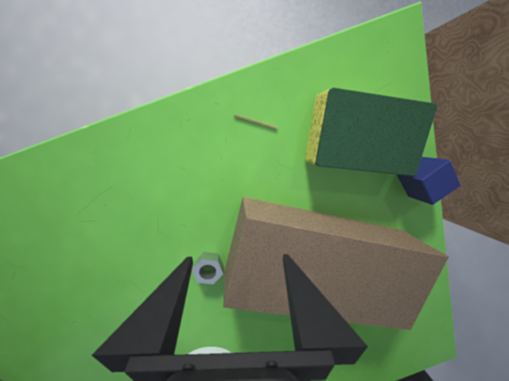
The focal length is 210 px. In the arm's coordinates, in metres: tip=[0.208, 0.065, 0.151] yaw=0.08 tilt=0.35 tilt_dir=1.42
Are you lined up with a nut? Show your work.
Nut: at (206, 274)
Where the gripper would land: (235, 206)
Gap right in the picture ≈ -0.039 m
Gap up in the picture ≈ -0.085 m
Picture right, in the arm's axes = (cos(yaw), sin(yaw)) = (cos(0.08), sin(0.08)) = (0.997, 0.080)
Picture up, in the arm's axes = (-sin(yaw), cos(yaw)) = (-0.080, 0.997)
Move = gap right · picture right + gap up · picture up = -0.039 · (0.997, 0.080) + (-0.085) · (-0.080, 0.997) = (-0.032, -0.088) m
New position = tip + move = (0.208, 0.065) + (-0.032, -0.088) = (0.176, -0.023) m
Length of the move = √((-0.032)² + (-0.088)²) = 0.094 m
Lined up (within 0.02 m)? 0.094 ≥ 0.02, so no
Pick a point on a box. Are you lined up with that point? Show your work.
Box: at (334, 259)
Where the gripper would land: (235, 206)
Gap right in the picture ≈ 0.094 m
Gap up in the picture ≈ -0.038 m
Picture right, in the arm's axes = (cos(yaw), sin(yaw)) = (cos(0.08), sin(0.08)) = (0.997, 0.080)
Picture up, in the arm's axes = (-sin(yaw), cos(yaw)) = (-0.080, 0.997)
Move = gap right · picture right + gap up · picture up = 0.094 · (0.997, 0.080) + (-0.038) · (-0.080, 0.997) = (0.097, -0.030) m
New position = tip + move = (0.208, 0.065) + (0.097, -0.030) = (0.305, 0.035) m
Length of the move = √(0.097² + (-0.030)²) = 0.102 m
Lined up (within 0.02 m)? 0.102 ≥ 0.02, so no
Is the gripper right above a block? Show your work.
Block: at (431, 180)
Where the gripper would land: (235, 206)
Gap right in the picture ≈ 0.211 m
Gap up in the picture ≈ 0.031 m
Picture right, in the arm's axes = (cos(yaw), sin(yaw)) = (cos(0.08), sin(0.08)) = (0.997, 0.080)
Picture up, in the arm's axes = (-sin(yaw), cos(yaw)) = (-0.080, 0.997)
Move = gap right · picture right + gap up · picture up = 0.211 · (0.997, 0.080) + 0.031 · (-0.080, 0.997) = (0.208, 0.048) m
New position = tip + move = (0.208, 0.065) + (0.208, 0.048) = (0.416, 0.113) m
Length of the move = √(0.208² + 0.048²) = 0.213 m
Lined up (within 0.02 m)? 0.213 ≥ 0.02, so no
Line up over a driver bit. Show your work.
Driver bit: at (255, 121)
Where the gripper would land: (235, 206)
Gap right in the picture ≈ 0.025 m
Gap up in the picture ≈ 0.095 m
Picture right, in the arm's axes = (cos(yaw), sin(yaw)) = (cos(0.08), sin(0.08)) = (0.997, 0.080)
Picture up, in the arm's axes = (-sin(yaw), cos(yaw)) = (-0.080, 0.997)
Move = gap right · picture right + gap up · picture up = 0.025 · (0.997, 0.080) + 0.095 · (-0.080, 0.997) = (0.017, 0.097) m
New position = tip + move = (0.208, 0.065) + (0.017, 0.097) = (0.225, 0.162) m
Length of the move = √(0.017² + 0.097²) = 0.098 m
Lined up before moving (within 0.02 m)? 0.098 ≥ 0.02, so no
